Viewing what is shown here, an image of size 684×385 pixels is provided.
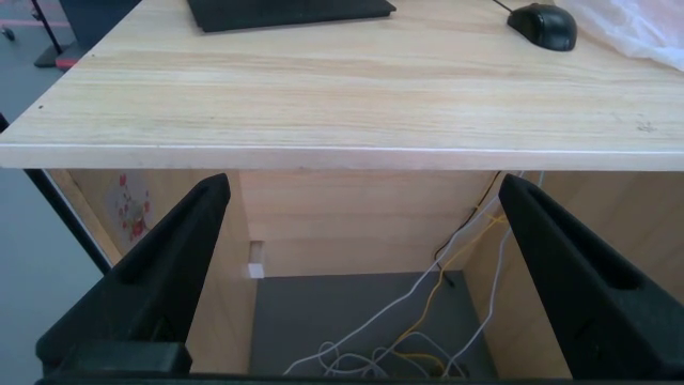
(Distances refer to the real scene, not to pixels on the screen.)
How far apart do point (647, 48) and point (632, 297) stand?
427 mm

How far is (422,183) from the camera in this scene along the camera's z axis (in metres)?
0.927

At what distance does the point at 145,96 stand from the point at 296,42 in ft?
0.513

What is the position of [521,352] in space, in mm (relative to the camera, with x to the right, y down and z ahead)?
(501, 411, 943)

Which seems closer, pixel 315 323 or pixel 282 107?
pixel 282 107

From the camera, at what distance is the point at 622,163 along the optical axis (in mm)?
257

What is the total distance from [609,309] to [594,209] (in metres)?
0.774

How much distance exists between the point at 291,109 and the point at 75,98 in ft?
0.498

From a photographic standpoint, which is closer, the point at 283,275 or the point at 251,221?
the point at 251,221

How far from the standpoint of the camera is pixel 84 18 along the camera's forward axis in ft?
6.864

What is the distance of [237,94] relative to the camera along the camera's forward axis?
0.266 meters

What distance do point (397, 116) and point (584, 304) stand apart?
0.646ft

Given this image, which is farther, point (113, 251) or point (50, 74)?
point (50, 74)

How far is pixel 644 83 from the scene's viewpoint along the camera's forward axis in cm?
33.8

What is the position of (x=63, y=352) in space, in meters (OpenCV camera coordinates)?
(-0.051, 0.028, 0.065)

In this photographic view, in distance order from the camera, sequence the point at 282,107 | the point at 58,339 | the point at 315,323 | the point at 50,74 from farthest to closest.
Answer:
the point at 50,74 → the point at 315,323 → the point at 282,107 → the point at 58,339

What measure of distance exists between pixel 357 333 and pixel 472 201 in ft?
1.752

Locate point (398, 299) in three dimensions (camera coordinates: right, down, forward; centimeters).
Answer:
(20.2, 33.1, 116.7)

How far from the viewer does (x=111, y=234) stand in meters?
0.308

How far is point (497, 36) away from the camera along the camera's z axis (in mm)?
392

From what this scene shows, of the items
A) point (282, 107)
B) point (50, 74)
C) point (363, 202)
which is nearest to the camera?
point (282, 107)

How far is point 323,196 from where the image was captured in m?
0.934

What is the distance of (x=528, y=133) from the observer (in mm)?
259
